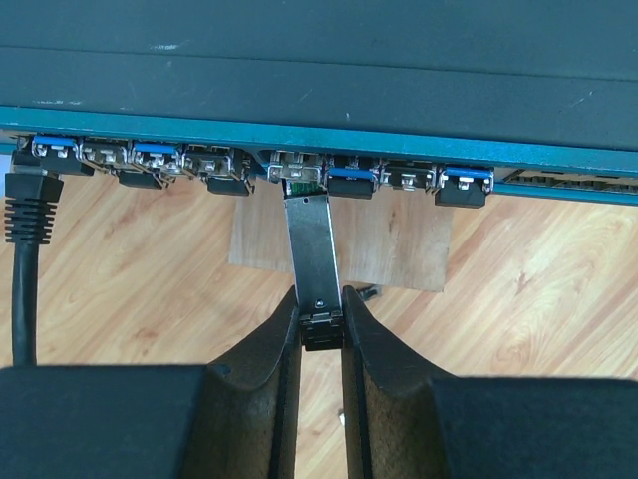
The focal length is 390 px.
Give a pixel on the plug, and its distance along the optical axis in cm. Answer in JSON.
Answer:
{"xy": [311, 250], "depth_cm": 12.4}

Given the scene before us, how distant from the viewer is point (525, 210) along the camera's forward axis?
0.39 meters

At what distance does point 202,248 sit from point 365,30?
36.4cm

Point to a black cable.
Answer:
[25,230]

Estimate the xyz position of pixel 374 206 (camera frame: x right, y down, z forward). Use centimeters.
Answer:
(4.9, -3.7, 39.4)

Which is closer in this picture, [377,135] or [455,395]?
[455,395]

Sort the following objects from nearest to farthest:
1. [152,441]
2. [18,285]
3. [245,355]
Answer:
[152,441] → [245,355] → [18,285]

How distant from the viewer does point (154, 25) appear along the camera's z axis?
3.77 inches

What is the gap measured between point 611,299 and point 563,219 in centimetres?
9.1

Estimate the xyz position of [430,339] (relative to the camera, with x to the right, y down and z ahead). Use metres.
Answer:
(0.106, 0.098, 0.393)

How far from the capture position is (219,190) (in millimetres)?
119

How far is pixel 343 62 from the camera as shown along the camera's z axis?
0.09 meters

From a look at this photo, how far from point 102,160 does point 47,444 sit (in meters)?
0.10

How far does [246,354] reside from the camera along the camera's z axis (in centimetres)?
8.3

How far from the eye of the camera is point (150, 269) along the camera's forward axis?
42.6 centimetres

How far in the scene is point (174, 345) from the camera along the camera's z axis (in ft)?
1.37

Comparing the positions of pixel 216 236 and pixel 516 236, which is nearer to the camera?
pixel 516 236

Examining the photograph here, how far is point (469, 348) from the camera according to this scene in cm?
38.9

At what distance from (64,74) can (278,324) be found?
84 millimetres
